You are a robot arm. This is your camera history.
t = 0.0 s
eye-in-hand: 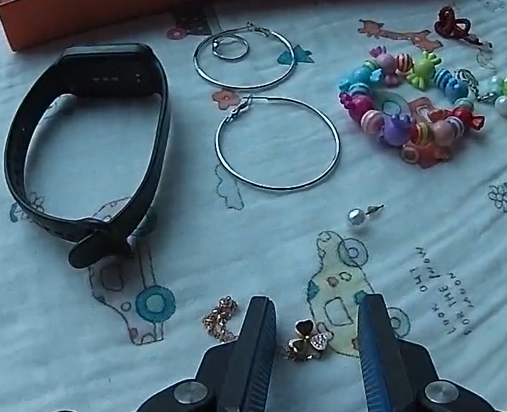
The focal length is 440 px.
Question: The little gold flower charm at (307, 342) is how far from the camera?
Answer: 12.7 cm

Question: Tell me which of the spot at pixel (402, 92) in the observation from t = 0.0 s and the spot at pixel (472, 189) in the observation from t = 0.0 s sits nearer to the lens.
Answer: the spot at pixel (472, 189) in the observation from t = 0.0 s

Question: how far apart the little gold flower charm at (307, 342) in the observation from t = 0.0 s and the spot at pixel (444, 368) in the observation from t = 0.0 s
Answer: 4.4 cm

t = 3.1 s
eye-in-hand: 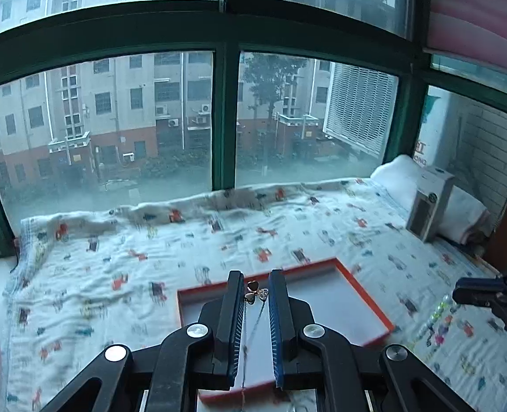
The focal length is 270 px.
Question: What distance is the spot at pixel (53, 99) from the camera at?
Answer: 42.1 cm

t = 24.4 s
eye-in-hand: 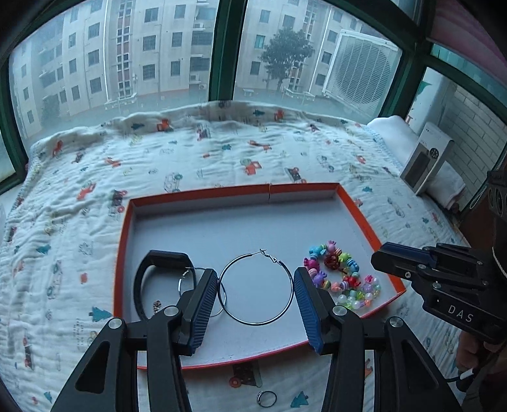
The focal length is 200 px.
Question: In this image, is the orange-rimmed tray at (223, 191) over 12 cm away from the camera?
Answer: yep

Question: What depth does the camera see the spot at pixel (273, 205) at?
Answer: 27.5 cm

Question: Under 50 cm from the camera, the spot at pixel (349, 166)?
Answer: yep

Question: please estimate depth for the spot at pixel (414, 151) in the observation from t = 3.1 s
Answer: 85.3 cm

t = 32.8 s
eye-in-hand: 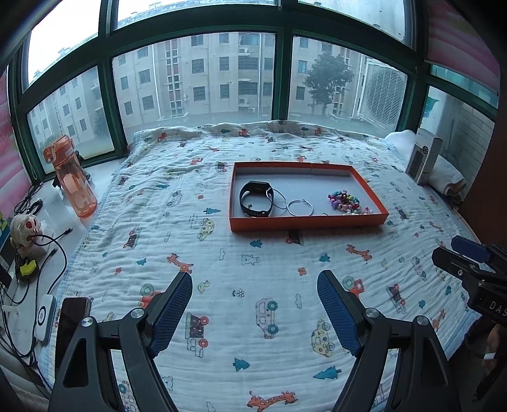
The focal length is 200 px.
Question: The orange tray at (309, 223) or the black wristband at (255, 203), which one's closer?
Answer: the orange tray

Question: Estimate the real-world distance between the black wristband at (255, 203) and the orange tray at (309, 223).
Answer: 11.3 cm

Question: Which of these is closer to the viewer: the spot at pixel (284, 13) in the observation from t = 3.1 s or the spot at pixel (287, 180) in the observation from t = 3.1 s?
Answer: the spot at pixel (284, 13) in the observation from t = 3.1 s

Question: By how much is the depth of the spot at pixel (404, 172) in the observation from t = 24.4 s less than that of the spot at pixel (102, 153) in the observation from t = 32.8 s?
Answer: 19.4 cm

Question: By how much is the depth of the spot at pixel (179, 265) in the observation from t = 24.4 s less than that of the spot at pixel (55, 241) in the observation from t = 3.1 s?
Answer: 30.1 cm

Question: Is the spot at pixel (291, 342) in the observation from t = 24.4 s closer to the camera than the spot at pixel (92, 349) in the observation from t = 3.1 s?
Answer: yep

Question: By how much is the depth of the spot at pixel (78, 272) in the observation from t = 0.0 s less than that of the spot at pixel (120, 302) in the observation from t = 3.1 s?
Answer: 26.4 cm

